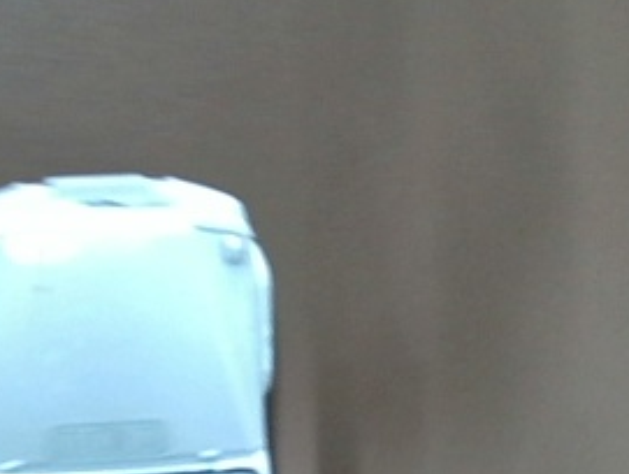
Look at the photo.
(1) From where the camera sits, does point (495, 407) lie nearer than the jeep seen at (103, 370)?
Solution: no
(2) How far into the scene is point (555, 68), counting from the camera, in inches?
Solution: about 6.7 inches
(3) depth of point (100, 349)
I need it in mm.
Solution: about 116 millimetres
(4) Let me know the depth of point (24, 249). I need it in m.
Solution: about 0.116 metres
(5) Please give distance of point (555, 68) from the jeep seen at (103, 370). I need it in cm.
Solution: about 10.1 centimetres
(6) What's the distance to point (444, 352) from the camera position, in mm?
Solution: about 168 millimetres
